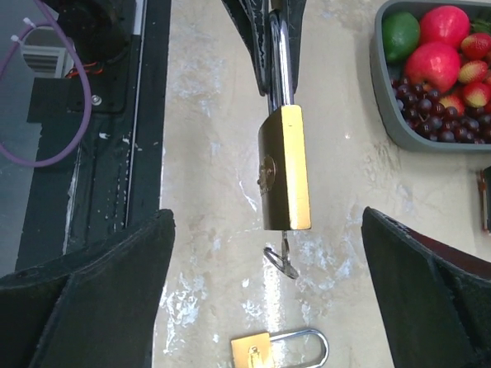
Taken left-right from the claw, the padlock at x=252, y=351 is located 0.020m left.
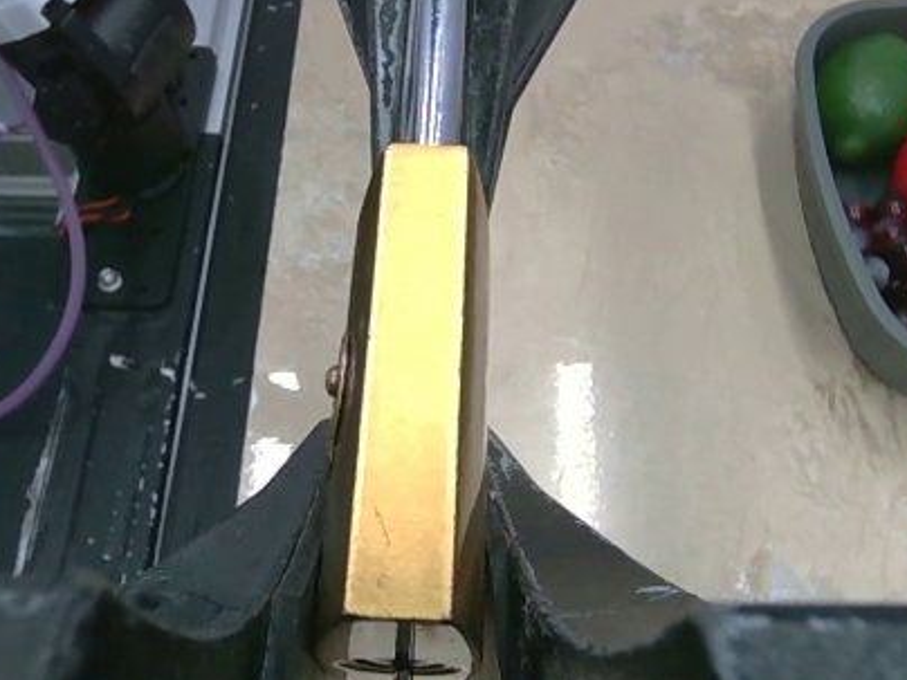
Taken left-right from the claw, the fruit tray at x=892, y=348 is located 0.234m right.
